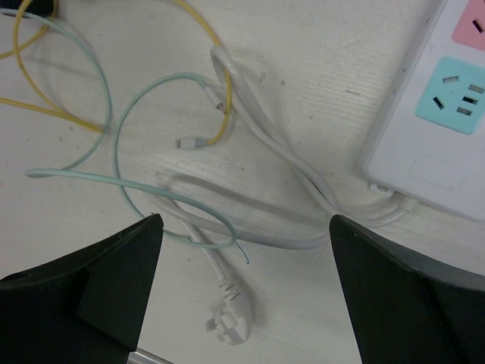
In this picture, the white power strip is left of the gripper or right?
right
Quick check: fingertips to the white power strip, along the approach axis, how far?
approximately 44 mm
